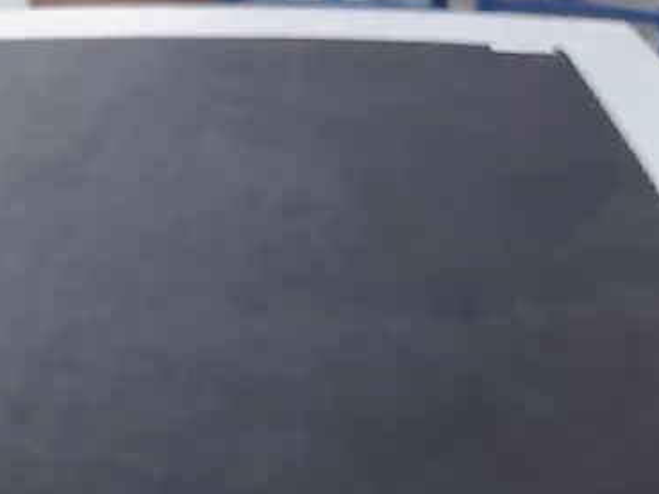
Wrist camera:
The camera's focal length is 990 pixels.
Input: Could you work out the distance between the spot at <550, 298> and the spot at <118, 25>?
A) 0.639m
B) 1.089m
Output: A
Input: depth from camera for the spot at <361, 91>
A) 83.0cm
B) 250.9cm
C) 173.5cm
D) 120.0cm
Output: A
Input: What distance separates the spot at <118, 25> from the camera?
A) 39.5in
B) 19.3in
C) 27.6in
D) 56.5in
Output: A
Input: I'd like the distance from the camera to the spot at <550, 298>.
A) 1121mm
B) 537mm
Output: B
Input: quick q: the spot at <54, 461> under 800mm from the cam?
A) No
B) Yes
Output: B
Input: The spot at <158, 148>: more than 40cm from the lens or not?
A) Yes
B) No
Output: A
